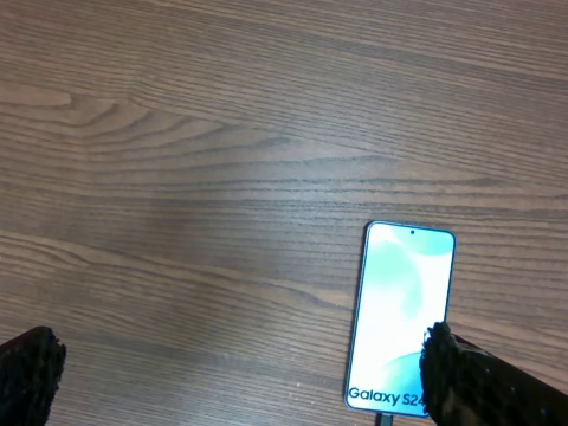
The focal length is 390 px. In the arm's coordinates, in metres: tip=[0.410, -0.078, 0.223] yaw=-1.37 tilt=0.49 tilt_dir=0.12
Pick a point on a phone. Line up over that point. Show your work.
Phone: pixel (407, 256)
Going straight down, the gripper lands at: (234, 261)
Gap right in the image ~ 0.144 m
Gap up in the image ~ 0.005 m
Image right, in the arm's axes = (cos(yaw), sin(yaw)) = (cos(-1.37), sin(-1.37)) = (0.199, -0.980)
Image up, in the arm's axes = (-sin(yaw), cos(yaw)) = (0.980, 0.199)
Move = gap right * image right + gap up * image up = 0.144 * (0.199, -0.980) + 0.005 * (0.980, 0.199) = (0.034, -0.140) m
New position = tip + move = (0.410, -0.078) + (0.034, -0.140) = (0.444, -0.218) m
Distance to move = sqrt(0.034**2 + (-0.140)**2) = 0.144 m
Already lined up (within 0.02 m)? 0.144 >= 0.02, so no
